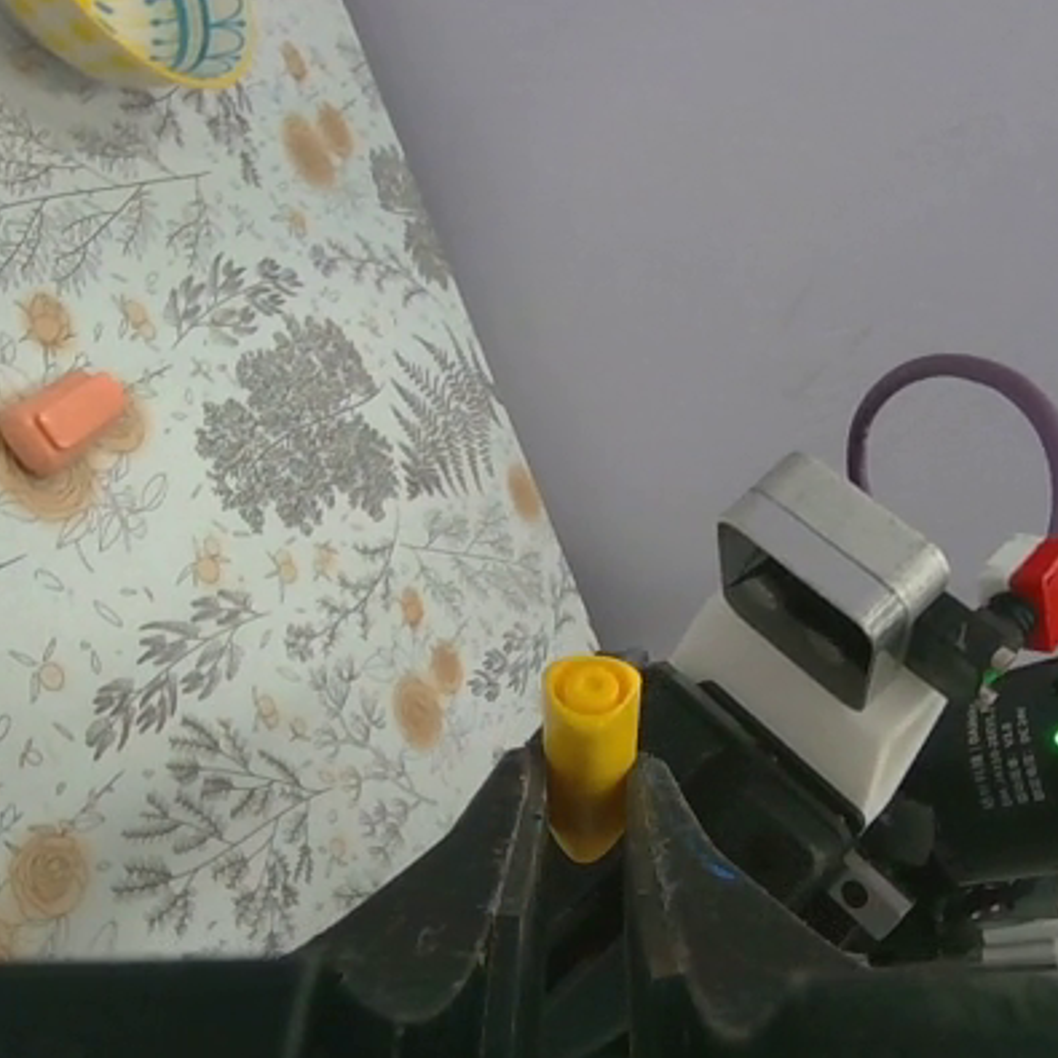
Input: In the real world, how wide is the yellow cap seen at (590, 692) (inches)? Digits only.
Output: 0.4
Input: How far into the scene is the yellow cap seen at (590, 692), counting from the camera (inches)? Digits only.
Output: 5.1
